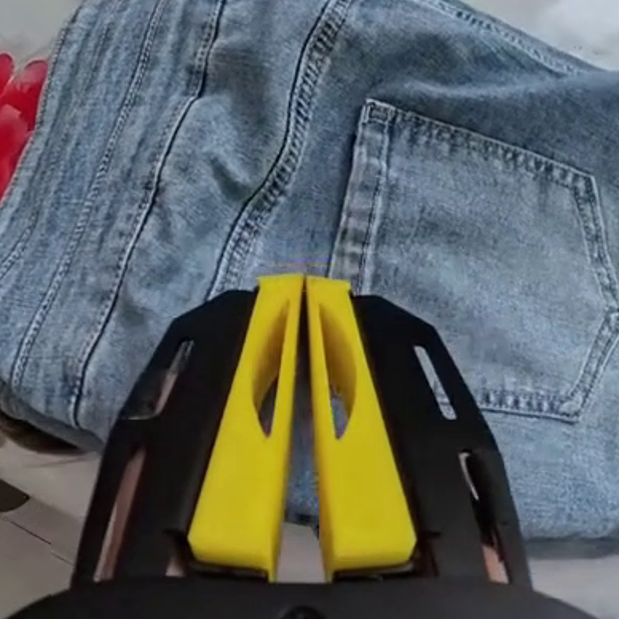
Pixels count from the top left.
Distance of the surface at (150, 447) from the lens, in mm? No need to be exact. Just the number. 76
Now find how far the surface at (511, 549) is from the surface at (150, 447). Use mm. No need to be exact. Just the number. 64
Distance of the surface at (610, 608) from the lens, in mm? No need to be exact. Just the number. 189
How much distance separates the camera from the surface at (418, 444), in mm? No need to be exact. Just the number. 78
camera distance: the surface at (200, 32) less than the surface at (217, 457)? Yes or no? No.
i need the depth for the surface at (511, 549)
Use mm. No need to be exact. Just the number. 63
